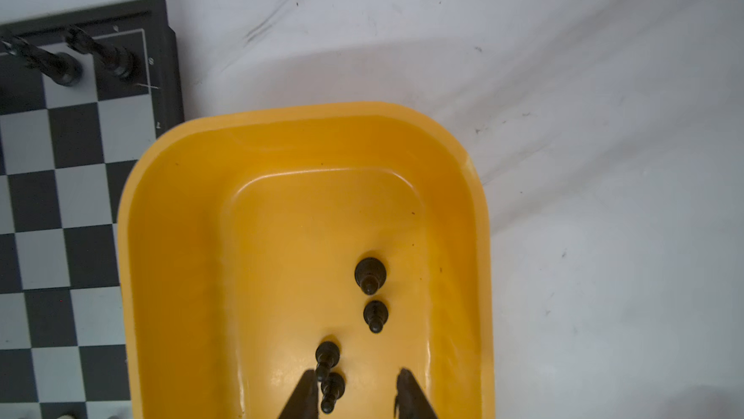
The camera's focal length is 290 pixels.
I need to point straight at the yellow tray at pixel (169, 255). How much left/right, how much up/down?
left 9.7 centimetres, up 0.5 centimetres
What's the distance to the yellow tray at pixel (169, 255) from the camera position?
15.1 centimetres
